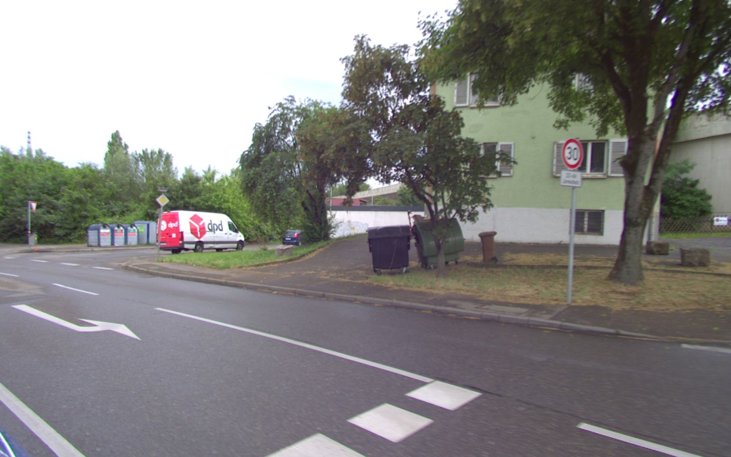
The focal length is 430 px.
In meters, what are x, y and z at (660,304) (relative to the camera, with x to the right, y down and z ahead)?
(5.38, 1.35, 8.14)

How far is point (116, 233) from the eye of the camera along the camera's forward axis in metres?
32.1

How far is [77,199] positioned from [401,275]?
3471 cm

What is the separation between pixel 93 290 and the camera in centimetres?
1139

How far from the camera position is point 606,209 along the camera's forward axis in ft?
54.5

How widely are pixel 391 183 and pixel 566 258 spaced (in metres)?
5.85

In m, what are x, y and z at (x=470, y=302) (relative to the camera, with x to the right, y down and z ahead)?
(2.11, 1.46, 8.85)

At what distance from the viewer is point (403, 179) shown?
14.2 metres

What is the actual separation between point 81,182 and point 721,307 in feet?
140

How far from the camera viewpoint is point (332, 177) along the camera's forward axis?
1093 centimetres

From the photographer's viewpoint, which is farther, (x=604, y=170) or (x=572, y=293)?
(x=604, y=170)

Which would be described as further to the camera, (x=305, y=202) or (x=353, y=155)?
(x=305, y=202)

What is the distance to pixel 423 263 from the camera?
13.2 meters

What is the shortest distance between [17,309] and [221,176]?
119 ft

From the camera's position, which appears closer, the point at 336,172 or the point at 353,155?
the point at 353,155

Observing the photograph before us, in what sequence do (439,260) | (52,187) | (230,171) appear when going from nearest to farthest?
(439,260)
(52,187)
(230,171)

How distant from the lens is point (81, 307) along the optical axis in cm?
883

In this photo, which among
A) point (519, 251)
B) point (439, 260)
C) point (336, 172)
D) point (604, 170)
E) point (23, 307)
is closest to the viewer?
point (23, 307)

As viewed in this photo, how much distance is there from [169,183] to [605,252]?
39.5 metres

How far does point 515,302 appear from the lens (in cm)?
891

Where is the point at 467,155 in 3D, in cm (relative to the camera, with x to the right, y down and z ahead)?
(250, -175, 1073)

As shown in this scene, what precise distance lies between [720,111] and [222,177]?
43.3 metres

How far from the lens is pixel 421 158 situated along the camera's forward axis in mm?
11120
